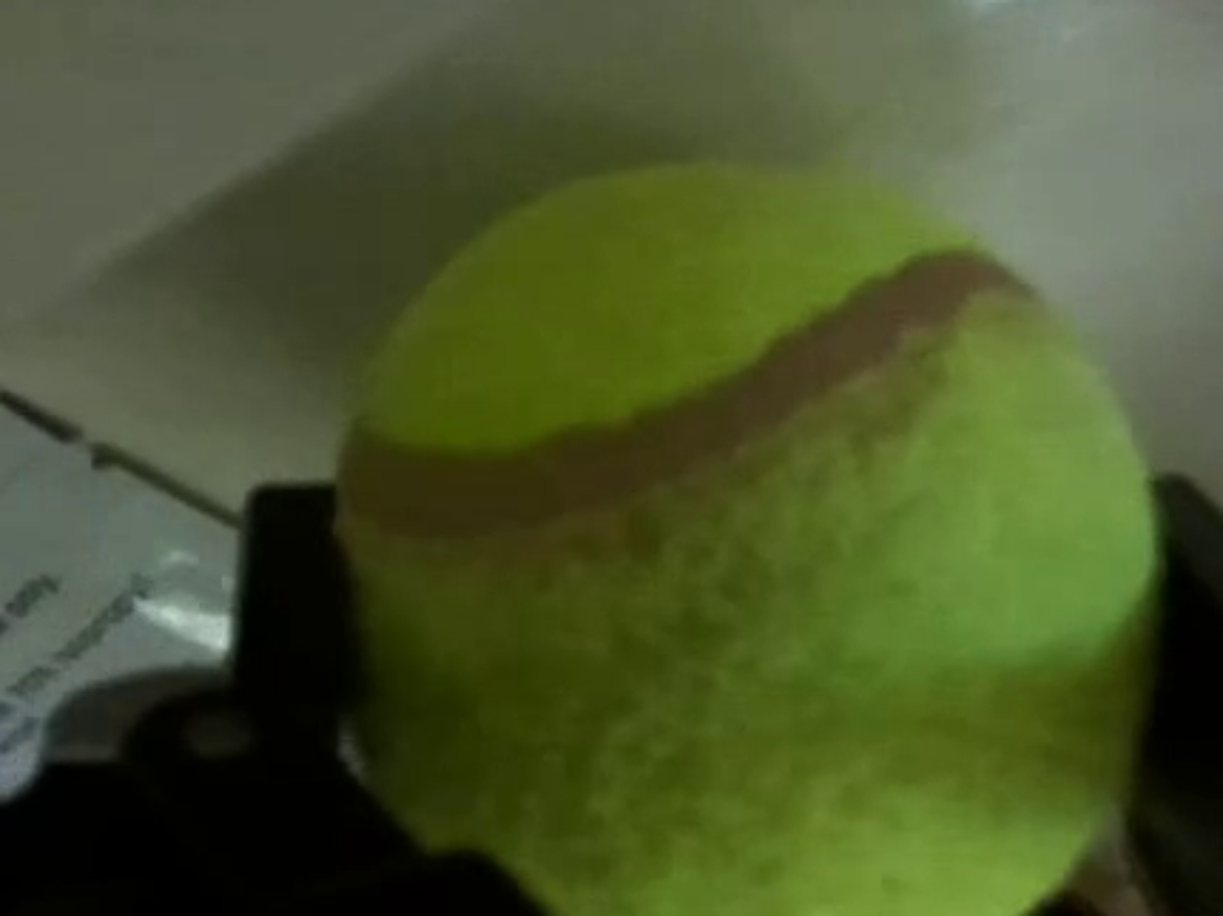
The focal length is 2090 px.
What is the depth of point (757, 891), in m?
0.14
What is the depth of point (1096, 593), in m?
0.14
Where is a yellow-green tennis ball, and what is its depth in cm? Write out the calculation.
Pixel: (746, 524)
Opposite edges: (356, 591), (1150, 591)
Apparent span = 1150 - 356 = 794 px
Actual span: about 5.4 cm
Distance = focal length * actual span / apparent span = 2090 * 5.4 / 794 = 14.2 cm
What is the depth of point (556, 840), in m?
0.14
